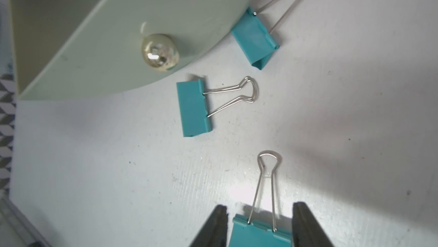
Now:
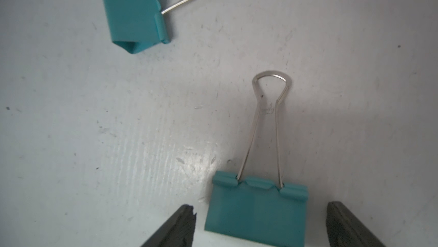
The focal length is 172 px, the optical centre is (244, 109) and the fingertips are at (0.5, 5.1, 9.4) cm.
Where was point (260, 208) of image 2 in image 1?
[260, 243]
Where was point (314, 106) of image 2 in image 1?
[297, 175]
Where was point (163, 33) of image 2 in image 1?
[208, 127]
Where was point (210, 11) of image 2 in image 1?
[233, 114]
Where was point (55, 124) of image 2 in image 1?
[151, 173]
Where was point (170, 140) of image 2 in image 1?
[210, 189]
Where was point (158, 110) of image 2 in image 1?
[204, 170]
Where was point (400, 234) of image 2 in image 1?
out of view
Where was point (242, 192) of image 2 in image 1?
[251, 230]
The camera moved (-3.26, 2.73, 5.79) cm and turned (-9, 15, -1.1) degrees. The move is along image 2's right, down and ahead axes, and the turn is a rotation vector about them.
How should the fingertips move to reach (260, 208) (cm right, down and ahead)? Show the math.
Match in image 1: (260, 243)
Lens distortion: small
Without the rotation = (260, 243) rotated by (9, -15, 1.1) degrees = (213, 205)
Shift in x = 213 - 260 = -47 px
Pixels from centre = 213 - 244 = -31 px
Depth = (focal length * move right - pixels from centre * move ahead) / shift = (172 * (-3.26) - (-31) * 5.79) / (-47) = (-560.72 - (-179.49)) / (-47) = -381.23 / (-47) = 8.1 cm
Right of the camera ~ 0.7 cm
Down from the camera ~ 4.3 cm
From the fingertips = (right, down, depth) - fingertips = (0.7, 4.3, 8.1) - (0.5, 5.1, 9.4) = (0.2, -0.8, -1.3) cm
Is that point where the fingertips would close? maybe
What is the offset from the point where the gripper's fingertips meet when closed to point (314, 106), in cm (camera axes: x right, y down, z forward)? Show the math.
Match in image 1: (297, 175)
Lens distortion: small
Without the rotation = (297, 175) rotated by (9, -15, 1.1) degrees = (248, 144)
Shift in x = 248 - 314 = -66 px
Pixels from centre = 248 - 244 = 4 px
Depth = (focal length * move right - pixels from centre * move ahead) / shift = (172 * (-3.26) - 4 * 5.79) / (-66) = (-560.72 - 23.16) / (-66) = -583.88 / (-66) = 8.8 cm
Right of the camera = (x - centre x) * depth / focal length = (314 - 244) * 8.8 / 172 = 3.6 cm
Down from the camera = (y - centre y) * depth / focal length = (106 - 109) * 8.8 / 172 = -0.2 cm
From the fingertips = (right, down, depth) - fingertips = (3.6, -0.2, 8.8) - (0.5, 5.1, 9.4) = (3.1, -5.3, -0.6) cm
Is that point where the fingertips would close? no
